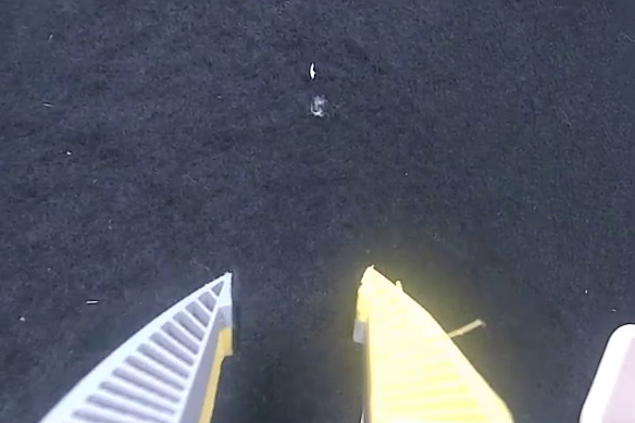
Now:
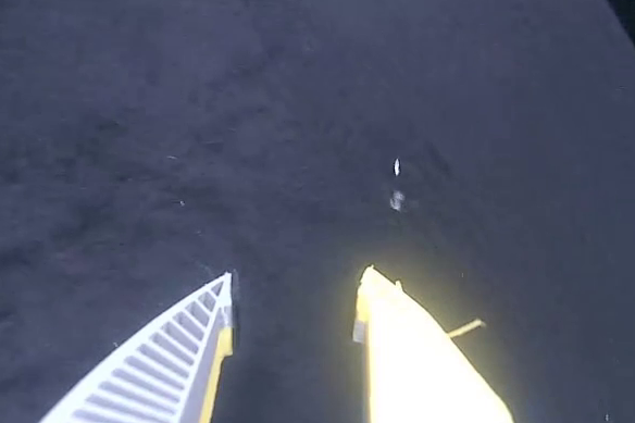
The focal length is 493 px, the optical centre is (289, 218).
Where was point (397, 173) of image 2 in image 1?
[313, 76]
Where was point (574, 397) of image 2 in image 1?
[547, 272]
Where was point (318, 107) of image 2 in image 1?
[210, 20]
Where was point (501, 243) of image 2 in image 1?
[443, 129]
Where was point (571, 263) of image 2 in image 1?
[523, 137]
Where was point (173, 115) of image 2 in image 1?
[40, 59]
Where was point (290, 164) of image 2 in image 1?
[190, 89]
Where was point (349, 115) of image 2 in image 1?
[249, 23]
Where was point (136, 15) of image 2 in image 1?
out of view
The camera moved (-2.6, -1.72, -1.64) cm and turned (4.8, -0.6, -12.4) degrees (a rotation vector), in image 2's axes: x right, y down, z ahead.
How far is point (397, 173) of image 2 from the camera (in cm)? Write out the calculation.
In image 1: (313, 76)
Lens distortion: small
With the camera's turn undone = (313, 76) rotated by (-4.8, 0.6, 12.4) degrees = (343, 128)
Shift in x = 343 - 397 = -54 px
Pixels from centre = 343 - 289 = 54 px
Depth = (focal length * move right - pixels from centre * move ahead) / shift = (493 * (-2.6) - 54 * (-1.64)) / (-54) = (-1281.8 - (-88.56)) / (-54) = -1193.24 / (-54) = 22.1 cm
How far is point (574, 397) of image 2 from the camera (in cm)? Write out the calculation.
In image 1: (547, 272)
Lens distortion: small
With the camera's turn undone = (547, 272) rotated by (-4.8, 0.6, 12.4) degrees = (536, 371)
Shift in x = 536 - 574 = -38 px
Pixels from centre = 536 - 289 = 247 px
Depth = (focal length * move right - pixels from centre * move ahead) / shift = (493 * (-2.6) - 247 * (-1.64)) / (-38) = (-1281.8 - (-405.08)) / (-38) = -876.72 / (-38) = 23.1 cm
